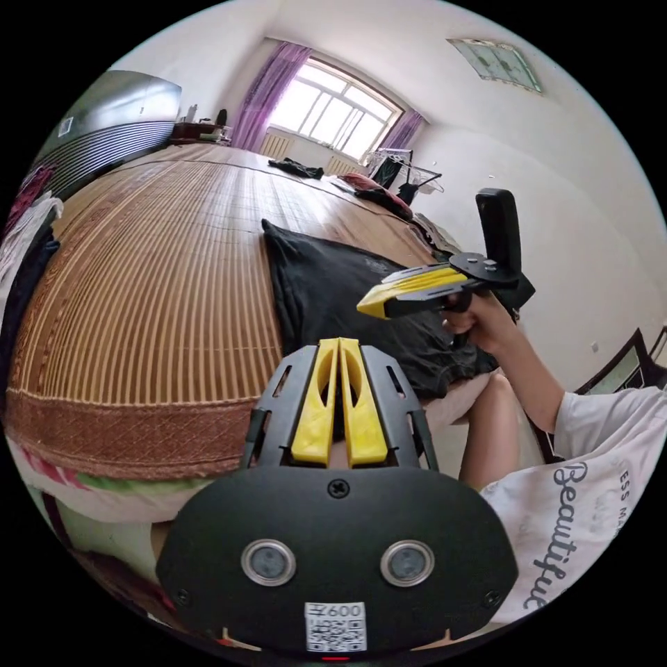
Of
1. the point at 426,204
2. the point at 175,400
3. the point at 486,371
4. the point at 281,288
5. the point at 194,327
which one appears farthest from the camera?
the point at 426,204

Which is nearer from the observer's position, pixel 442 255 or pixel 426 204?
pixel 442 255

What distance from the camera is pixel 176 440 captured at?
148 mm

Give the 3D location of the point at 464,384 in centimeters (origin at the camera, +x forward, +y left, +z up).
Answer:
(47.9, -35.3, -12.3)

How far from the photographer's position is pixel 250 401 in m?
0.221

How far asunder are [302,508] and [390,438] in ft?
0.130

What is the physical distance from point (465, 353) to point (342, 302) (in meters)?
0.470

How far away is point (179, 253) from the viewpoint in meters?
0.285

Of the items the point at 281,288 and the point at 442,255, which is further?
the point at 442,255

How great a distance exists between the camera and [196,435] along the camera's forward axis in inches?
6.45

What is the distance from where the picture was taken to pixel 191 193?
419 mm

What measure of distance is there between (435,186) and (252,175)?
3605 mm

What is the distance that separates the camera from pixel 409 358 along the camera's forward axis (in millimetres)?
409

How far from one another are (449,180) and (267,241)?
4.211 meters

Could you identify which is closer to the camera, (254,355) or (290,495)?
(290,495)

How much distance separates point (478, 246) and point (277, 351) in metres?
3.492

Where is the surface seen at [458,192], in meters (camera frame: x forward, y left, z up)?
(2.539, -2.154, 2.671)

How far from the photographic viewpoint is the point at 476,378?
53.7cm

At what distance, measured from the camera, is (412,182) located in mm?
2707

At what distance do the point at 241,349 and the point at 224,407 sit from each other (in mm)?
86

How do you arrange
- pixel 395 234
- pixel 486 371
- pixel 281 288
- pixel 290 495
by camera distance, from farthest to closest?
pixel 395 234, pixel 486 371, pixel 281 288, pixel 290 495

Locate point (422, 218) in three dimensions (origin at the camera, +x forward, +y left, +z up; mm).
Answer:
(1220, -619, 911)

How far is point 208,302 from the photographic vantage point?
0.270 m
